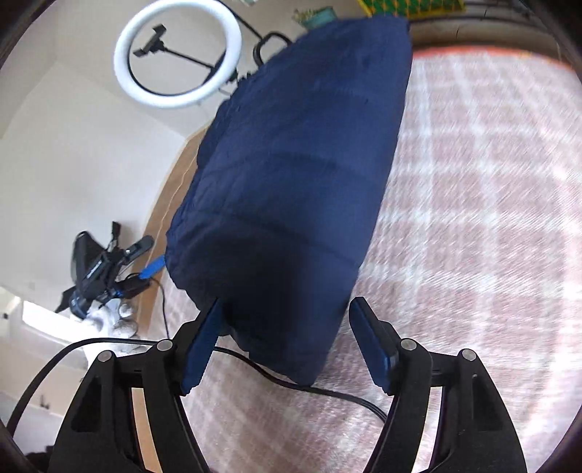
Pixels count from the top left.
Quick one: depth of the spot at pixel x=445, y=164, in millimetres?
It's roughly 116 mm from the lens.
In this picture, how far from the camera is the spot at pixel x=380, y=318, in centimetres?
11.3 cm.
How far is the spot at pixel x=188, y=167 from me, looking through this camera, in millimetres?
Its depth is about 1672 mm.
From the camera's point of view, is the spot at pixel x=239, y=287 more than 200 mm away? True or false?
False.
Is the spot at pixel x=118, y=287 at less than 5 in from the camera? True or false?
False.
